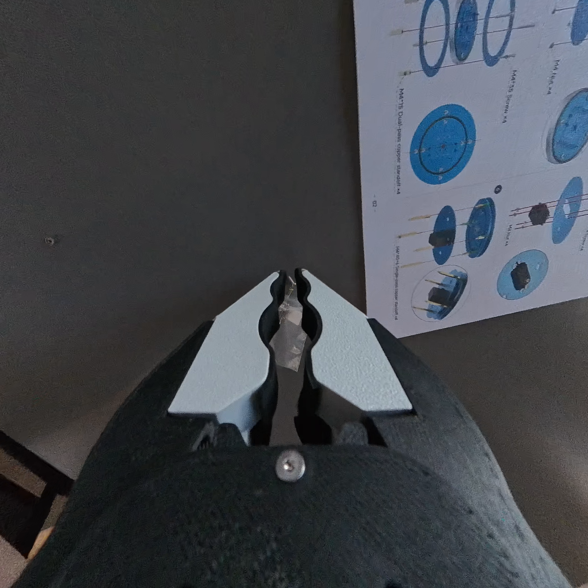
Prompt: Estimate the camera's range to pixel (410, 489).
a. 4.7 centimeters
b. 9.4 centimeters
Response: a

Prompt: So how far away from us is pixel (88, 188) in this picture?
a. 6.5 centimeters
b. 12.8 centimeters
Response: b

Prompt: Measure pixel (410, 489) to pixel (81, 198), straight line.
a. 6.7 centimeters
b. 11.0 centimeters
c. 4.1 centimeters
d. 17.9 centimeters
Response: d

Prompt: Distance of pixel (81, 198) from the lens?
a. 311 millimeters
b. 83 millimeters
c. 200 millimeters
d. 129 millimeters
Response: d

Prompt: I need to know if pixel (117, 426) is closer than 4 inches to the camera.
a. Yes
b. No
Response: a

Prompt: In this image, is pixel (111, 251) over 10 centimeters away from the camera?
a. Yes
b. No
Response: a

